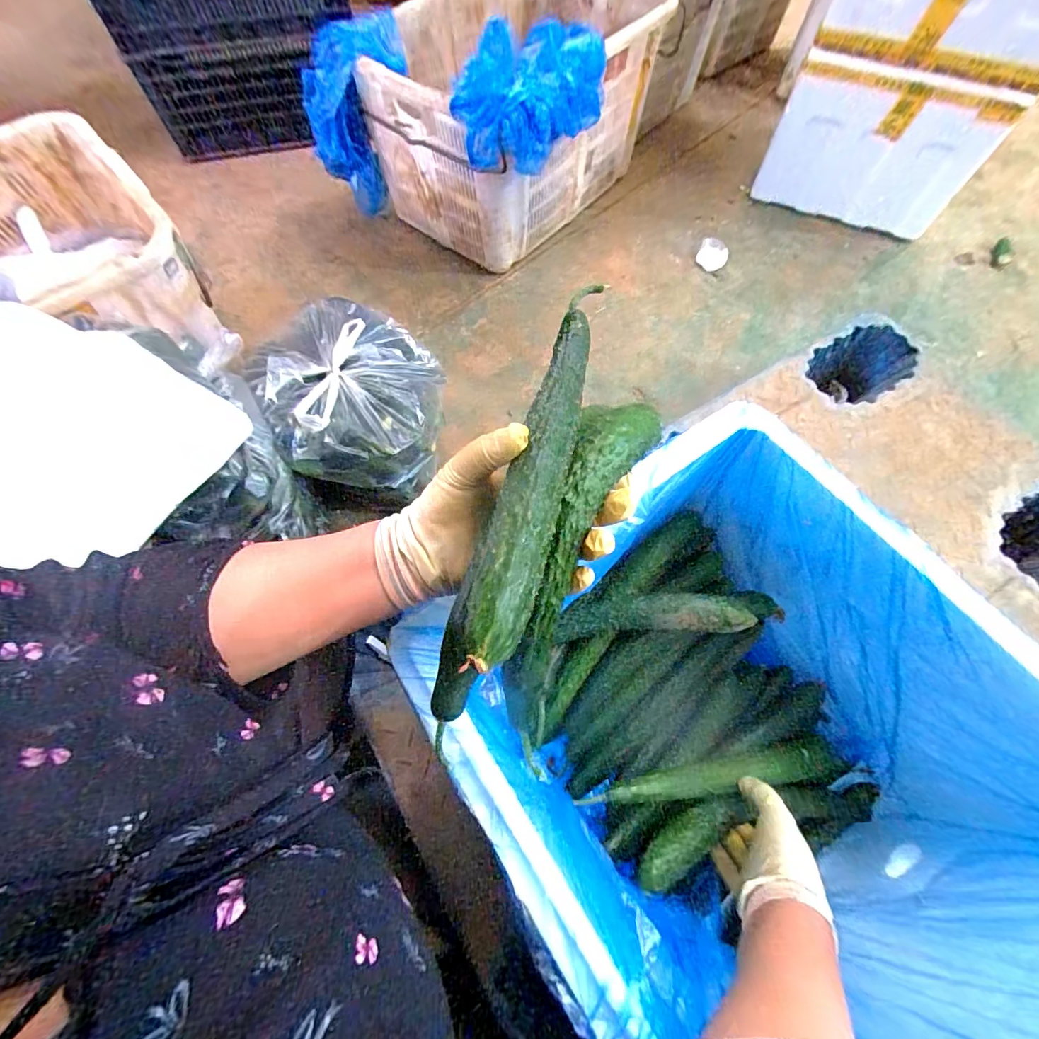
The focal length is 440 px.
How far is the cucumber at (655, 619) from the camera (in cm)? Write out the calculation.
Edge pixels: (554, 628), (757, 615)
Physical size ≈ 21.4 cm
Size in the image = √((757 - 554)² + (628 - 615)²) = 203 px
Distance from the camera = focal length · physical size / size in the image = 440 · 21.4 / 203 = 46.4 cm
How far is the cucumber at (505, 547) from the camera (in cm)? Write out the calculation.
Edge pixels: (601, 285), (436, 721)
Physical size ≈ 27.0 cm
Size in the image = √((601 - 436)² + (721 - 285)²) = 466 px
Distance from the camera = focal length · physical size / size in the image = 440 · 27.0 / 466 = 25.5 cm
